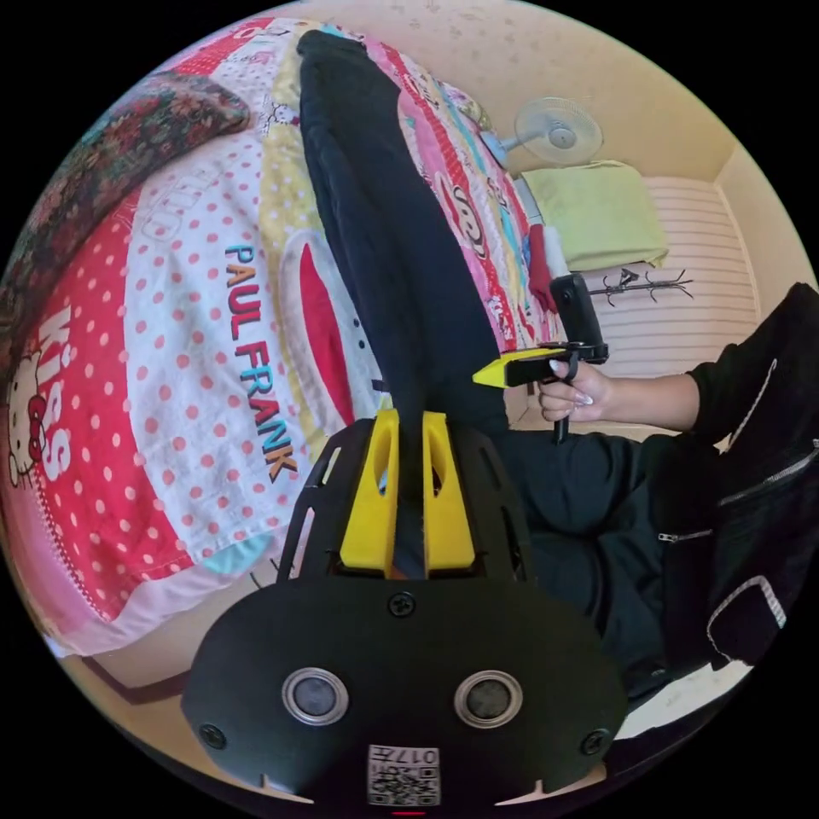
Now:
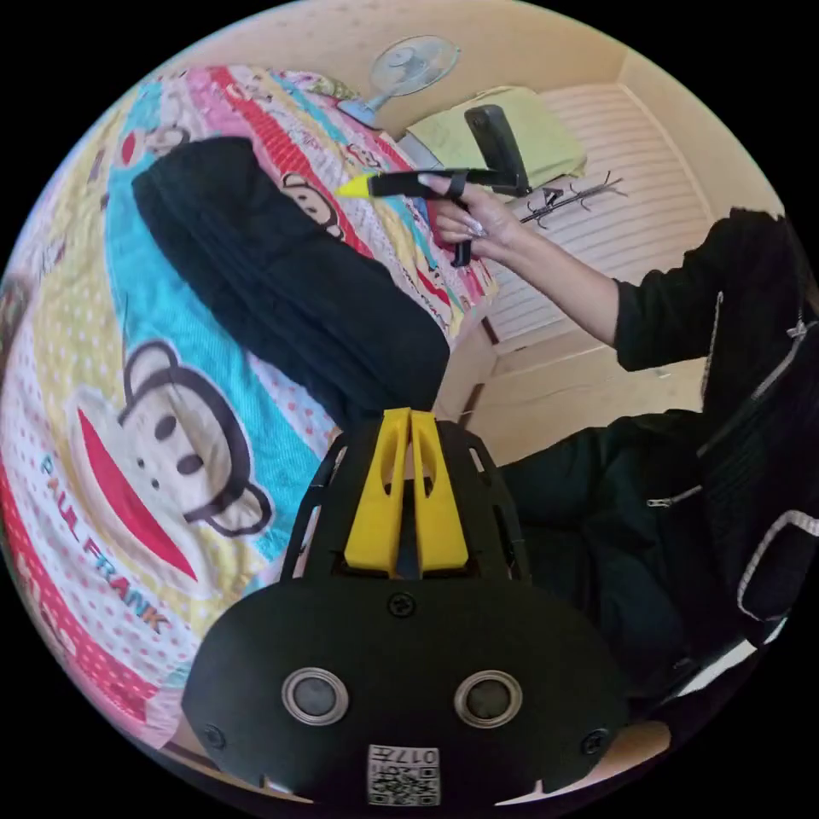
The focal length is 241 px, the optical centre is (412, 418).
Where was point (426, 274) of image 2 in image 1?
[523, 310]
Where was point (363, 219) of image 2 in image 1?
[495, 248]
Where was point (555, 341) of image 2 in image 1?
hidden
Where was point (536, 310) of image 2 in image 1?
hidden
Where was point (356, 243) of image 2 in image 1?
[490, 265]
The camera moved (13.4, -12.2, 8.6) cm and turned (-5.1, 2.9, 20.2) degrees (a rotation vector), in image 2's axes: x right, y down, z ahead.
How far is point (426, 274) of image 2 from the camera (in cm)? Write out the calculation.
Match in image 1: (523, 310)
Lens distortion: too large to triangulate
Depth by eye ≈ 57.1 cm
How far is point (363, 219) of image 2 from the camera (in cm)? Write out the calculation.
Match in image 1: (495, 248)
Lens distortion: too large to triangulate
Depth by eye ≈ 44.4 cm
